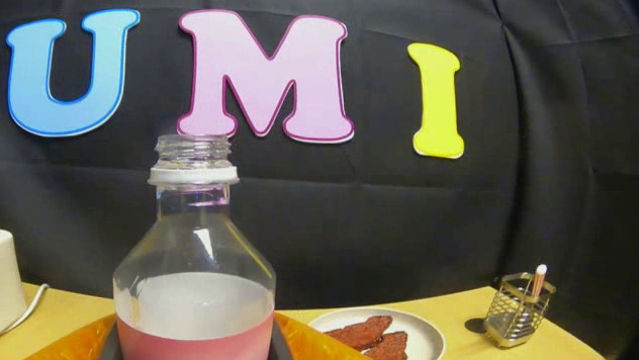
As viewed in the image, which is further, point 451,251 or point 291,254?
point 451,251

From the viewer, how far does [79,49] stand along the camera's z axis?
475 millimetres

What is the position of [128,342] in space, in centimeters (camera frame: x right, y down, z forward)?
(-6.0, 6.6, 8.8)

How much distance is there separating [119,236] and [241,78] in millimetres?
409

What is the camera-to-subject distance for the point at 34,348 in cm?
24.3

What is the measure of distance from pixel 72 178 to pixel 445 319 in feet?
2.43

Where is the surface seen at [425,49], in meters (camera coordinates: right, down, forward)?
(0.271, -0.333, 0.694)

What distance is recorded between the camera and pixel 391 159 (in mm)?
667

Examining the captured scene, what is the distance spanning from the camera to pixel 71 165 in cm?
48.6

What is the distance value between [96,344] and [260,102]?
54.8 cm

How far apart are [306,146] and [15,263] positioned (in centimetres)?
54.0

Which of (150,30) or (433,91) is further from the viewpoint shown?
(433,91)

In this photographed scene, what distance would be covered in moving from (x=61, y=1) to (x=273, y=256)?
0.77 m

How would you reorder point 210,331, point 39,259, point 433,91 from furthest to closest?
point 433,91 > point 39,259 > point 210,331

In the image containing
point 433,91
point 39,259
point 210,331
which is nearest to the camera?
point 210,331

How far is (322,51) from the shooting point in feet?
2.02

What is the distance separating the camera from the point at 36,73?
44.9cm

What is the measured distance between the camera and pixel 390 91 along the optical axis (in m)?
0.66

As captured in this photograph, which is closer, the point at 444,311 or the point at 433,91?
the point at 444,311

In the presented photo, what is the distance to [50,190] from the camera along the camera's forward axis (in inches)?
18.67

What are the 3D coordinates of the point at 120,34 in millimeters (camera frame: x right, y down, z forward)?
(-357, -333, 499)

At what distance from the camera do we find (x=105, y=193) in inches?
20.05

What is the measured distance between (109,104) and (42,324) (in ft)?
1.50
